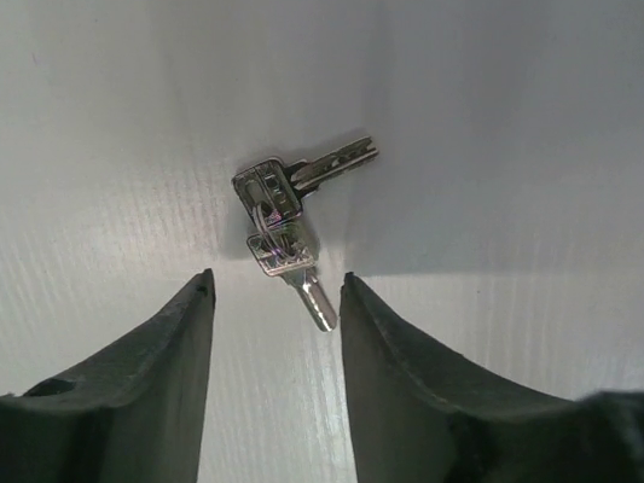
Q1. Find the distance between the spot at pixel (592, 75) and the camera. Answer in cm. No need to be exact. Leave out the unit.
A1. 13

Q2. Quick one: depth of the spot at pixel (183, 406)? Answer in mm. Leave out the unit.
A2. 87

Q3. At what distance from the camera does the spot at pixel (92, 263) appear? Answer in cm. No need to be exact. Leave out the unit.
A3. 17

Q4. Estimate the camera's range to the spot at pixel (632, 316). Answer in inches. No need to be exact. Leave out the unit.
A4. 6

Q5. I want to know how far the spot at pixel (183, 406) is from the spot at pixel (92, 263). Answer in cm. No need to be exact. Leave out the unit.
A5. 10

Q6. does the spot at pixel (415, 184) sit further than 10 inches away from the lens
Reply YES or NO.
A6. NO

